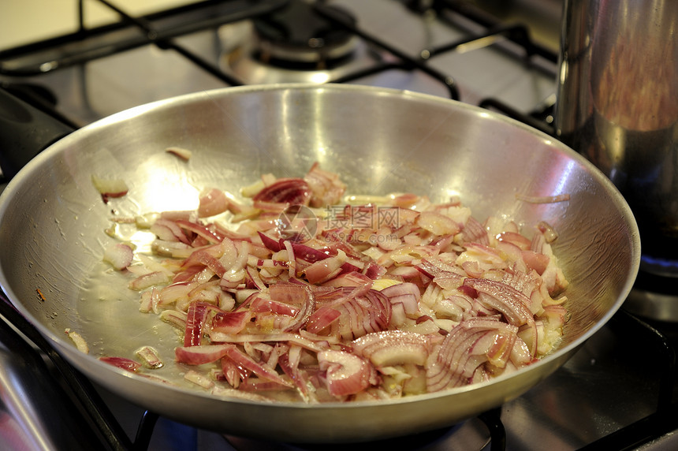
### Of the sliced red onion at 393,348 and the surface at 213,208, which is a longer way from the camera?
the surface at 213,208

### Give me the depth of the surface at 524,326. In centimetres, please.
46.8 centimetres

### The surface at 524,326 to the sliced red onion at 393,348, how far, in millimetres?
65 millimetres

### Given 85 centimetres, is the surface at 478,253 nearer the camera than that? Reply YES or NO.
YES

